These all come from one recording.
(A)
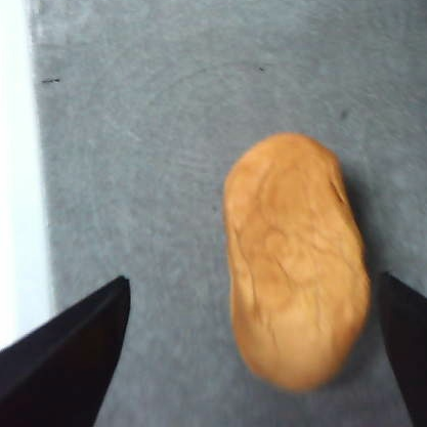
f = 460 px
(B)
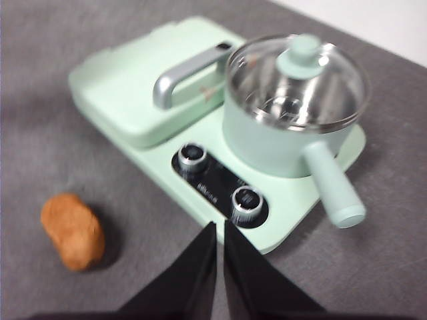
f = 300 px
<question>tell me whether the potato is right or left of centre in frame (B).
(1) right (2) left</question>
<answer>2</answer>
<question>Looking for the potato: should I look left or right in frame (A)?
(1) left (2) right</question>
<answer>2</answer>
